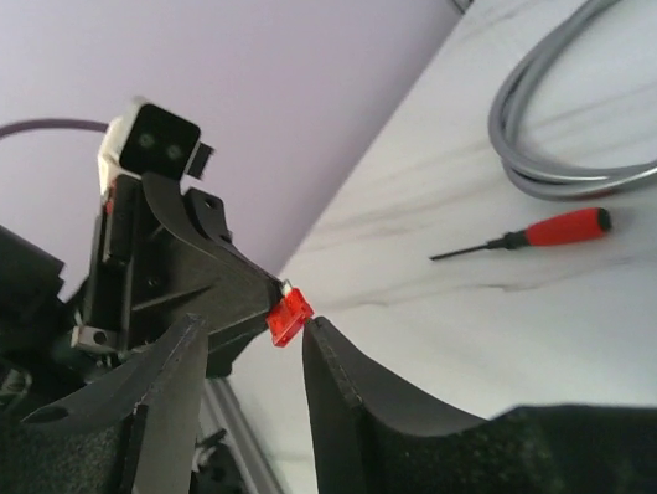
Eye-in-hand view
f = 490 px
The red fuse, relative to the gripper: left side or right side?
Right.
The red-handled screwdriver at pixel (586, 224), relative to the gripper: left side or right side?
Right.
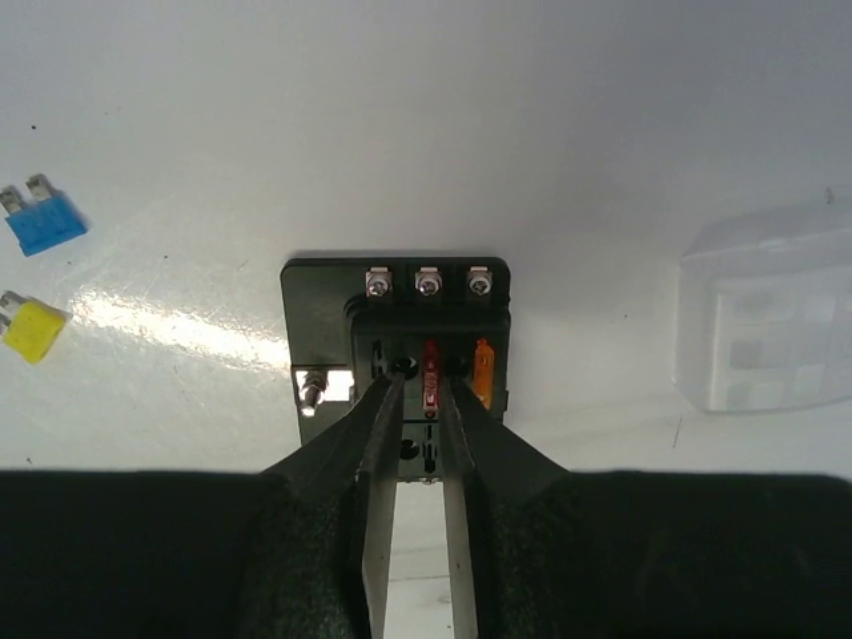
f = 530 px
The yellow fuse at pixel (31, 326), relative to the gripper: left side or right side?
Left.
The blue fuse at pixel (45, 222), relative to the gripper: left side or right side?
Left.
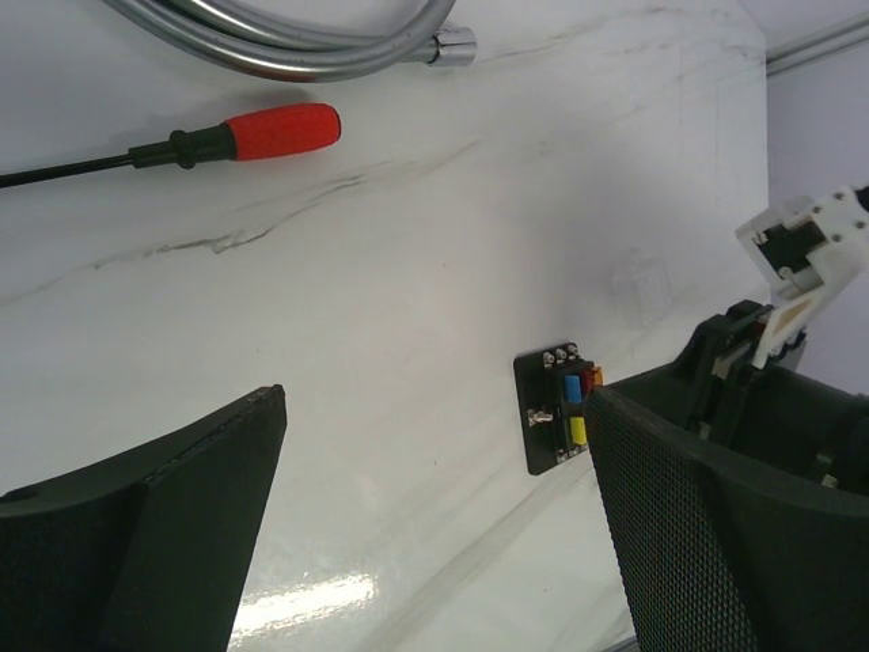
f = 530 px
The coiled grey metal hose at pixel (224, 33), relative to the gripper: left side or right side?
Left.
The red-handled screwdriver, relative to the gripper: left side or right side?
Left.
